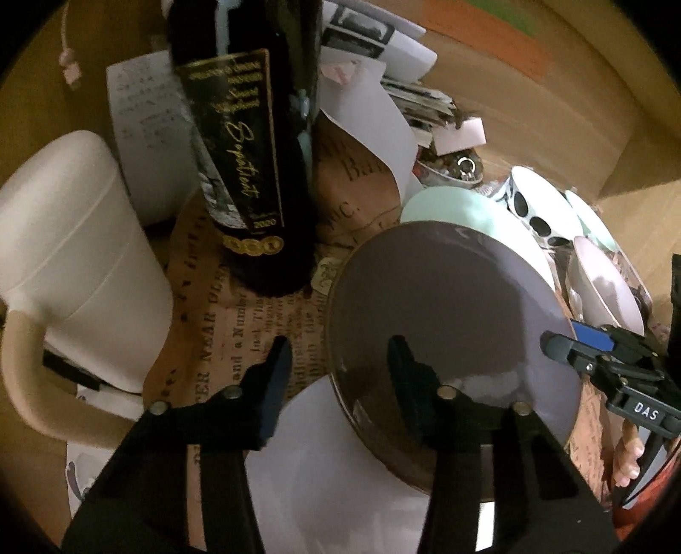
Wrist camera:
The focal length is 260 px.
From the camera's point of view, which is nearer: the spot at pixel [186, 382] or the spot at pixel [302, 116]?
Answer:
the spot at pixel [302, 116]
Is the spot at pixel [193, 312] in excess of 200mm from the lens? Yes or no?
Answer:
no
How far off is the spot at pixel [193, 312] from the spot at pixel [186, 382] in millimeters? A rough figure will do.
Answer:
49mm
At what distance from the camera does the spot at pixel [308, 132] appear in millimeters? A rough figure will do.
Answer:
115mm
